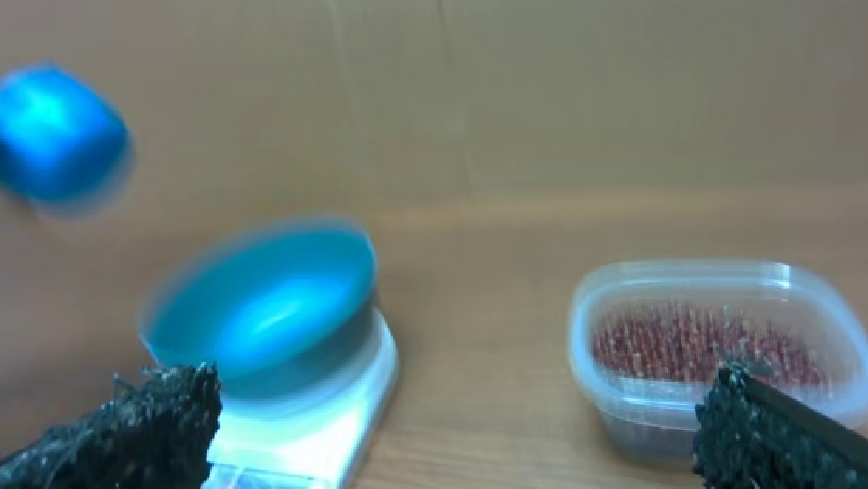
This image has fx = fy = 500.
Right now, the white scale near (290, 443) is 301 millimetres from the gripper tips.
The fingertips would come level with the blue bowl near (262, 308) after a forward move of 289 millimetres.
In the left-right direction, the blue bowl near (262, 308) is displaced from the claw by 180 millimetres to the left.
